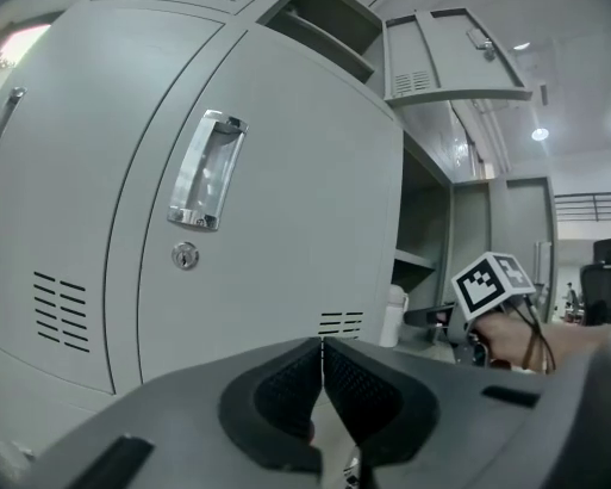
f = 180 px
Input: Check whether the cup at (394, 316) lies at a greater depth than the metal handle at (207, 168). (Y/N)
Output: Y.
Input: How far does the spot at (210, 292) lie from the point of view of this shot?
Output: About 13.9 cm.
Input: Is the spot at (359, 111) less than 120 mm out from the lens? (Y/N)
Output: N.
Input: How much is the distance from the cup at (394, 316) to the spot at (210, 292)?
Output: About 35.0 cm.
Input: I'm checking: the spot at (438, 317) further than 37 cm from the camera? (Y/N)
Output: N.
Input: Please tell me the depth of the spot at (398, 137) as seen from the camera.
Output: About 26.0 cm.
